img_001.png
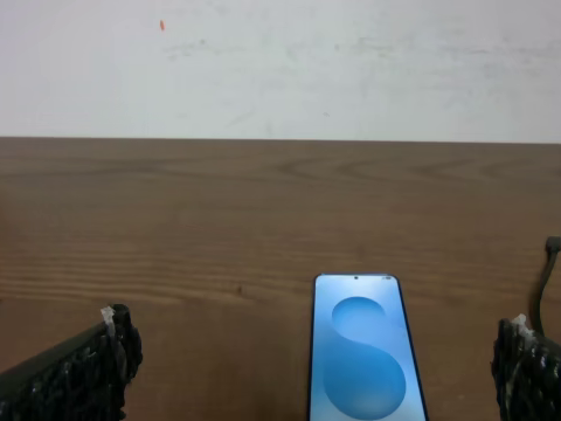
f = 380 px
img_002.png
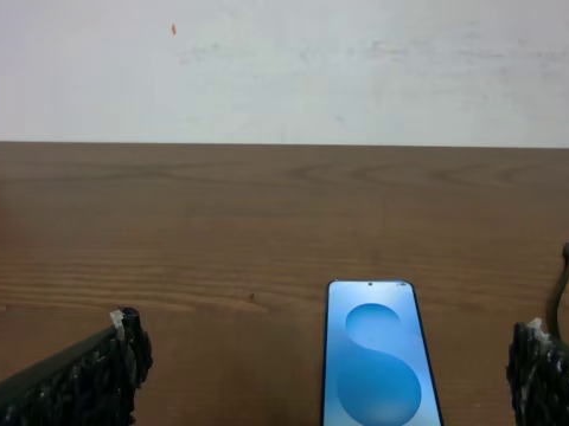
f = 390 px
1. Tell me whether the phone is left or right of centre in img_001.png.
Right.
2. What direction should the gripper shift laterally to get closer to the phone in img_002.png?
Right.
